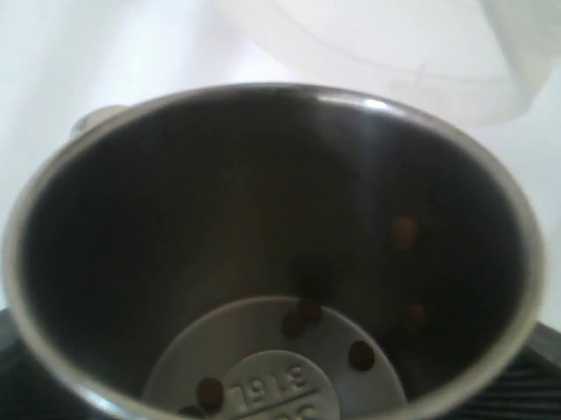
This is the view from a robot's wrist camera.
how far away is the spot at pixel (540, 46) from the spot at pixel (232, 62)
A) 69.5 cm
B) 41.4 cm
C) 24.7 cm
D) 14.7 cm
C)

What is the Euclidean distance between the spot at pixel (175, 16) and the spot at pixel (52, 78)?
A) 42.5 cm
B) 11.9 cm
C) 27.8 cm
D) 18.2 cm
B)

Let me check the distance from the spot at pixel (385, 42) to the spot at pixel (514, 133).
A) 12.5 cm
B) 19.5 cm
A)

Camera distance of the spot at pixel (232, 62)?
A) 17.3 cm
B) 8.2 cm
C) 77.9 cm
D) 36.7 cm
D)

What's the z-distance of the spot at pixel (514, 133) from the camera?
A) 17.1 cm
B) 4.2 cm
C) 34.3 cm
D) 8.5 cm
C)

